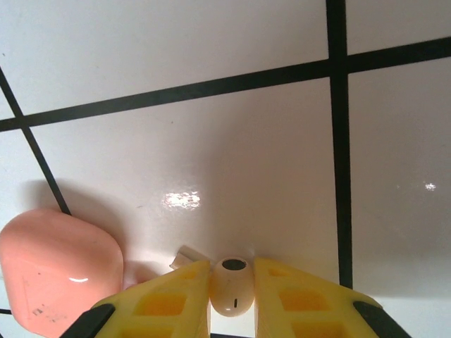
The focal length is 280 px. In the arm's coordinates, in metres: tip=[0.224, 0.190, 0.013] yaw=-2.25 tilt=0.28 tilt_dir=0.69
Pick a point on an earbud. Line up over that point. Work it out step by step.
Earbud: at (232, 276)
Where the gripper would land: (231, 274)
Gap right in the image ≈ 0.003 m
Gap up in the image ≈ 0.006 m
Image right, in the arm's axes = (cos(yaw), sin(yaw)) = (cos(-2.25), sin(-2.25)) = (-0.628, -0.778)
Image up, in the arm's axes = (-sin(yaw), cos(yaw)) = (0.778, -0.628)
Move = gap right × image right + gap up × image up = 0.003 × (-0.628, -0.778) + 0.006 × (0.778, -0.628) = (0.003, -0.006) m
Goal = tip + move = (0.224, 0.190) + (0.003, -0.006) = (0.227, 0.184) m
Distance to move = √(0.003² + (-0.006)²) = 0.007 m
Lined up to begin with (within 0.02 m)? 0.007 < 0.02, so yes
